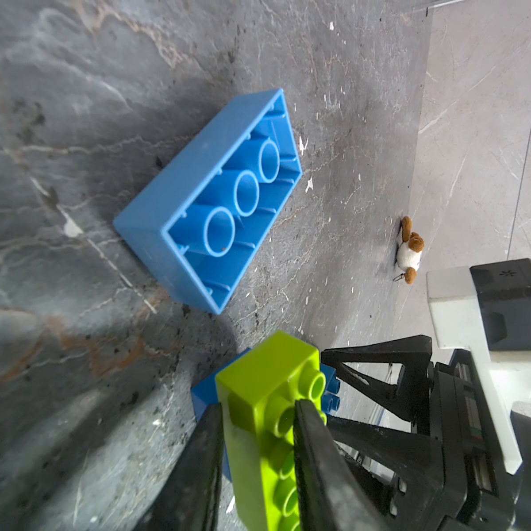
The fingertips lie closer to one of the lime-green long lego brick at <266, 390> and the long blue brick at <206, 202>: the lime-green long lego brick.
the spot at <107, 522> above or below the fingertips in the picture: Below.
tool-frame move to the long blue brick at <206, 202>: Left by 0.014 m, then up by 0.063 m, then forward by 0.018 m.
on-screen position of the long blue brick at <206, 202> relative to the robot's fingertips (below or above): Above.
